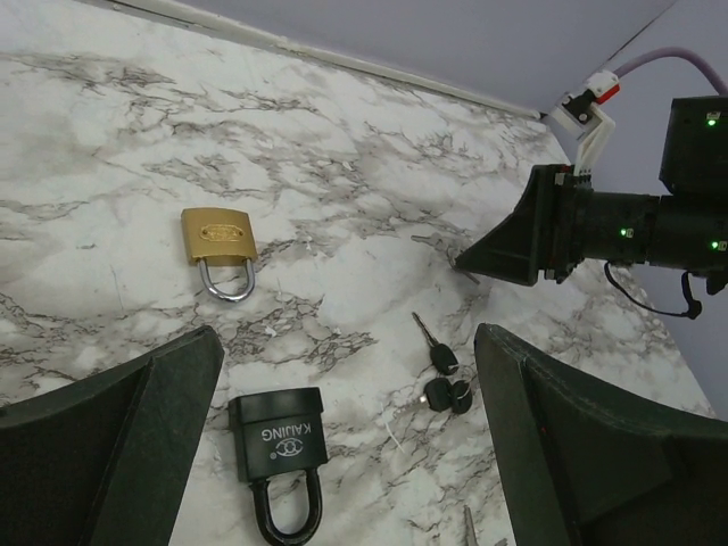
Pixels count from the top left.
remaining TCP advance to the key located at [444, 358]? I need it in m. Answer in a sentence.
The gripper's remaining advance to be level with the key located at [444, 358] is 0.113 m.
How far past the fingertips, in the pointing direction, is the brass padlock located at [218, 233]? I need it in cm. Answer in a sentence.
Ignoring sideways offset, the brass padlock located at [218, 233] is ahead of the fingertips along the tool axis by 14.5 cm.
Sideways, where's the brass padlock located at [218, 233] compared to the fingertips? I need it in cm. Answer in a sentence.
Relative to the jaws, the side-to-side position of the brass padlock located at [218, 233] is 9.6 cm to the left.
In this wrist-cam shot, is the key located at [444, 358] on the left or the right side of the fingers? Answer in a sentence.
The key located at [444, 358] is positioned to the gripper's right.
